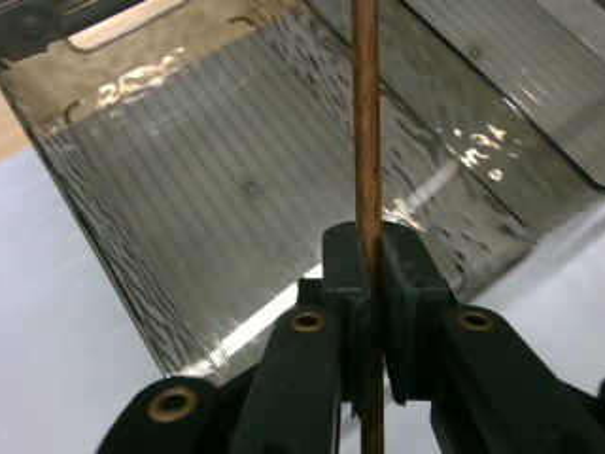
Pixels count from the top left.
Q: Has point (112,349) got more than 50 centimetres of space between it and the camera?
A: no
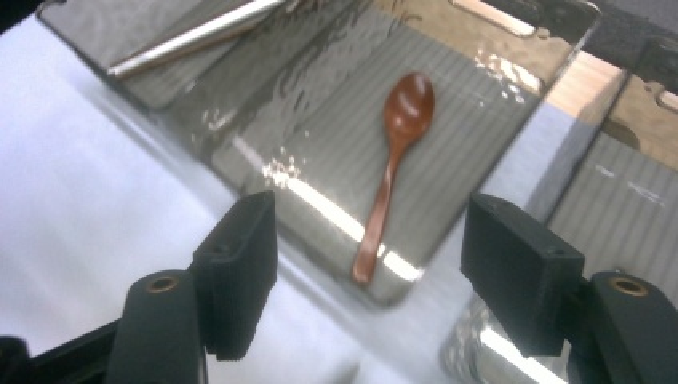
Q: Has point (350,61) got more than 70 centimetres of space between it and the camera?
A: no
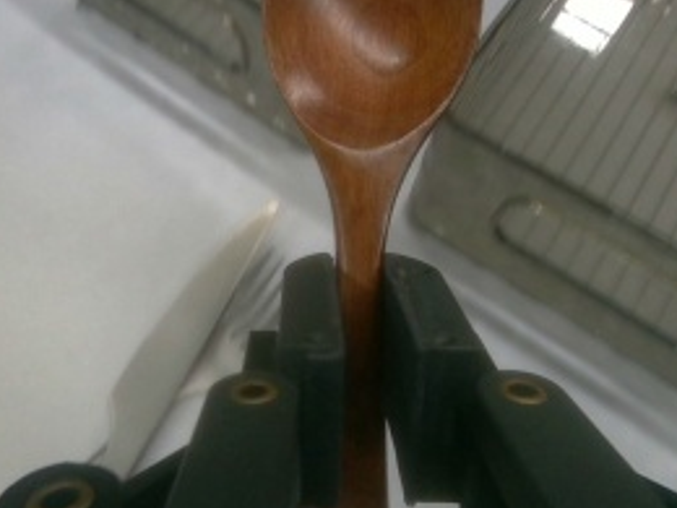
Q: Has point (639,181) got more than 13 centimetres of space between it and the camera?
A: yes
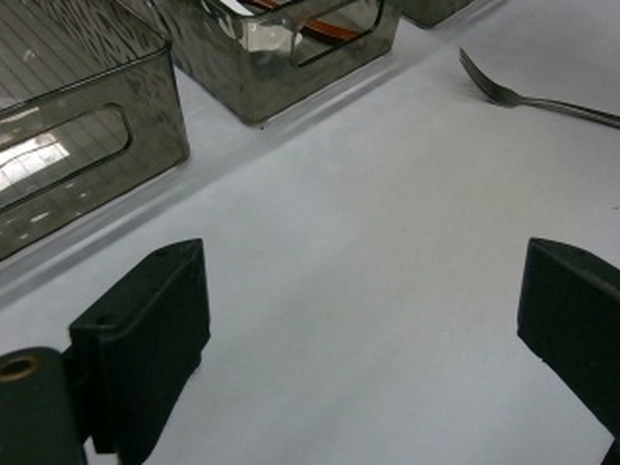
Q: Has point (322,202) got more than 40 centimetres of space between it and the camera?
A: no
